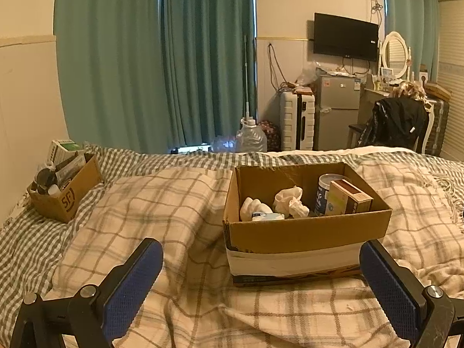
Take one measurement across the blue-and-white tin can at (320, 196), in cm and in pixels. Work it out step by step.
True span ≈ 7.7 cm
Endpoints: (314, 210), (333, 174)
Span in pixels = √((333 − 314)² + (210 − 174)²) = 41 px
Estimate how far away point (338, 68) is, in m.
2.23
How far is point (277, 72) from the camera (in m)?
2.26
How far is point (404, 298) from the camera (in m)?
0.07
